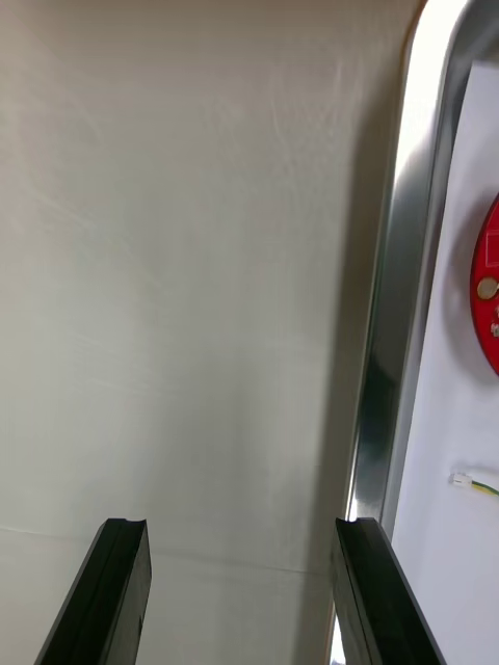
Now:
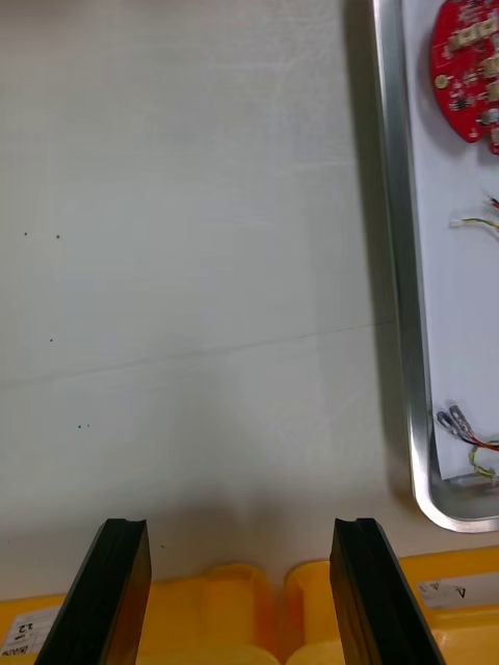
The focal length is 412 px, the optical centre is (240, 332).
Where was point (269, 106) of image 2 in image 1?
[223, 251]
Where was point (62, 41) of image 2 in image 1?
out of view
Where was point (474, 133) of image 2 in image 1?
out of view
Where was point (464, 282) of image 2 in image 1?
[452, 557]
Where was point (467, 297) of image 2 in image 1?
[452, 578]
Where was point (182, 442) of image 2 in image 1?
[20, 638]
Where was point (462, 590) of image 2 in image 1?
out of view
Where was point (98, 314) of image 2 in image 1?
out of view
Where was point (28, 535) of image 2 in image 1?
out of view
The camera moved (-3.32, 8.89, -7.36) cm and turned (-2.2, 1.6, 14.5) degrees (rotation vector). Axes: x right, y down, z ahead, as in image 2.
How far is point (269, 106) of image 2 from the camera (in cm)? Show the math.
In image 1: (223, 251)
Lens distortion: small
Corrected for the turn = (223, 251) rotated by (2.2, -1.6, -14.5) degrees = (189, 243)
Disparity in y = 243 - 106 = 137 px
Pixels from centre = 243 - 332 = -89 px
Depth = (focal length * move down - pixels from centre * move ahead) / disparity = (412 * 8.89 - (-89) * (-7.36)) / 137 = (3662.68 - 655.04) / 137 = 3007.64 / 137 = 22.0 cm
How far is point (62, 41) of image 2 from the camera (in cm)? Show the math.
In image 1: out of view, so can't triangulate
Depth by eye: about 21.0 cm
